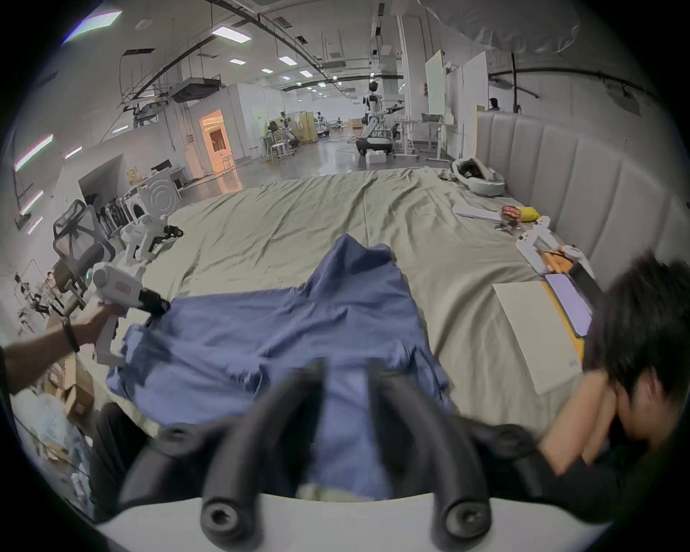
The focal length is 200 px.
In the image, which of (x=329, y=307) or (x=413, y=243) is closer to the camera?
(x=329, y=307)

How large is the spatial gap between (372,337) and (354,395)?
0.089m

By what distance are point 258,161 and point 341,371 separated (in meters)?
6.705

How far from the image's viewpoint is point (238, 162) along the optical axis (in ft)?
18.774

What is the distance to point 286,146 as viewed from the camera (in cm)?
485.7

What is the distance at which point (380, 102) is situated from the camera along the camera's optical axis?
2881 millimetres

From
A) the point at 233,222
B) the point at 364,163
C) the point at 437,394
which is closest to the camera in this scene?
the point at 437,394

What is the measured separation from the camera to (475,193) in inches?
24.52

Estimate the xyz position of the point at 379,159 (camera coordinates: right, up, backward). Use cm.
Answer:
(56.8, 194.6, -300.7)

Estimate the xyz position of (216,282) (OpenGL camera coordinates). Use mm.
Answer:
(-297, -13, -412)

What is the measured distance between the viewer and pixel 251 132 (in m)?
5.211

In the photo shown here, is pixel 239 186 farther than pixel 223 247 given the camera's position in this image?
Yes

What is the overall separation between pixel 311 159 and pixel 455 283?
470.4 cm

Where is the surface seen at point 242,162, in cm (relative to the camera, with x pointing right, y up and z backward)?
(-350.2, 389.7, -572.0)

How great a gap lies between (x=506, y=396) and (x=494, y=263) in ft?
0.899

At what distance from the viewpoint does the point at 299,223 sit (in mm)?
562

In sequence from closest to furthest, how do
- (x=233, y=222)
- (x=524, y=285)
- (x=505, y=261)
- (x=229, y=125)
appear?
(x=524, y=285)
(x=505, y=261)
(x=233, y=222)
(x=229, y=125)

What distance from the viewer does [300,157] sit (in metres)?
4.452

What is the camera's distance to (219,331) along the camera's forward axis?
0.985 ft

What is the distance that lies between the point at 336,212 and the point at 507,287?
1.574 ft

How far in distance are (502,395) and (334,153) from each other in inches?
201.33

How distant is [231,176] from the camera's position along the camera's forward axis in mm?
4380

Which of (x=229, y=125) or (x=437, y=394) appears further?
(x=229, y=125)
